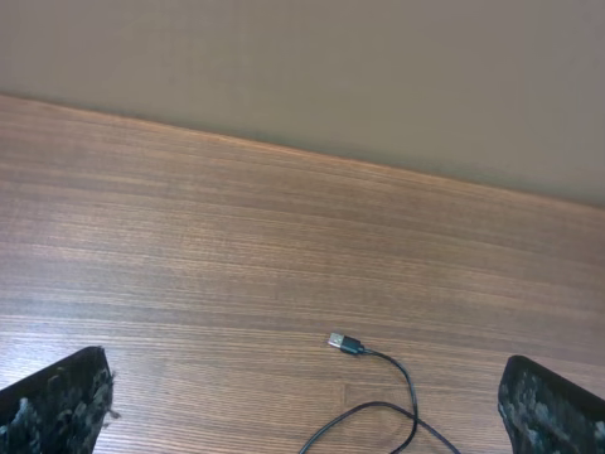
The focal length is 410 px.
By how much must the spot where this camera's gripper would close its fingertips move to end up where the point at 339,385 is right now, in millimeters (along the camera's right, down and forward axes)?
(34, 113, 283)

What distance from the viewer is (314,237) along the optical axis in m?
0.462

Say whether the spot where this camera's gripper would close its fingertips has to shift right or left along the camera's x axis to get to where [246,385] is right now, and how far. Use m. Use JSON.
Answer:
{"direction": "left", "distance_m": 0.051}

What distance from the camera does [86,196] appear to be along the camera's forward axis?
0.442 m

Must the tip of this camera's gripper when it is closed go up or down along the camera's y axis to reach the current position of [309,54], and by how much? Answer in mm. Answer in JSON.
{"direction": "up", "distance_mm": 216}

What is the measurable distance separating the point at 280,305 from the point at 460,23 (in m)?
0.327

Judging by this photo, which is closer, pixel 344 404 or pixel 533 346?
pixel 344 404

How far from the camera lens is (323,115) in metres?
0.496

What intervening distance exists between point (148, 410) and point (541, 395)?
338 mm

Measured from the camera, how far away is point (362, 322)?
416 millimetres

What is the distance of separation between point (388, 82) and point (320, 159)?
0.419 ft

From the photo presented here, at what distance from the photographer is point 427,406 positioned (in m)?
0.380

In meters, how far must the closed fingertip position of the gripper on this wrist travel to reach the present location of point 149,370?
0.310

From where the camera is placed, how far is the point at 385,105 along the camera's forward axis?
18.74 inches

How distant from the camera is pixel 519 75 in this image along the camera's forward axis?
42.8 centimetres

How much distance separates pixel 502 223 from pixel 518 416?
48.4 cm

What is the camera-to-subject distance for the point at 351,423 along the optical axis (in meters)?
0.362

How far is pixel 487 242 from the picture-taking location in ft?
1.639

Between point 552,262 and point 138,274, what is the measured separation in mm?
484

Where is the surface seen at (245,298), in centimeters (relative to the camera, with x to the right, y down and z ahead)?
(-5.7, 7.1, 40.9)

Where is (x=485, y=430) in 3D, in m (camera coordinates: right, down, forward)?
(0.173, 0.192, 0.377)

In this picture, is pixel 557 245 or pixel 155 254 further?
pixel 557 245

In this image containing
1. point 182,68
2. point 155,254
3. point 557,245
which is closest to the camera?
point 155,254

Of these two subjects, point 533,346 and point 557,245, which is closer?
point 533,346

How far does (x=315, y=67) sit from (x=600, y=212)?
1.482 ft

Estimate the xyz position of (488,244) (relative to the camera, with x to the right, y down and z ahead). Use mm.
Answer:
(230, 21, 499)

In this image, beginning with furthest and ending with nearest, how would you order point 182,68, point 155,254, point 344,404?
1. point 182,68
2. point 155,254
3. point 344,404
